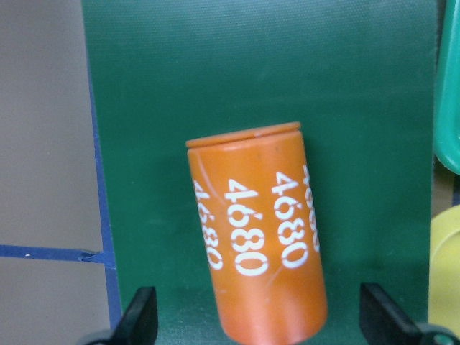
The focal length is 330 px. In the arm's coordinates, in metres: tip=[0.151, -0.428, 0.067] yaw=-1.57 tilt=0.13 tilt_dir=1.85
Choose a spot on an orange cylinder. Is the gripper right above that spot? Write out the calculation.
Orange cylinder: at (251, 177)
Spot straight below the gripper: (256, 295)
Error right in the image ≈ 0.000 m
Error up in the image ≈ 0.063 m
Image right, in the arm's axes = (cos(yaw), sin(yaw)) = (cos(-1.57), sin(-1.57)) = (0.001, -1.000)
Image up, in the arm's axes = (-sin(yaw), cos(yaw)) = (1.000, 0.001)
Move = error right · image right + error up · image up = 0.000 · (0.001, -1.000) + 0.063 · (1.000, 0.001) = (0.063, 0.000) m
Goal = tip + move = (0.151, -0.428) + (0.063, 0.000) = (0.214, -0.428) m
Distance to move = √(0.063² + 0.000²) = 0.063 m
Lined up (within 0.02 m)? 0.063 ≥ 0.02, so no
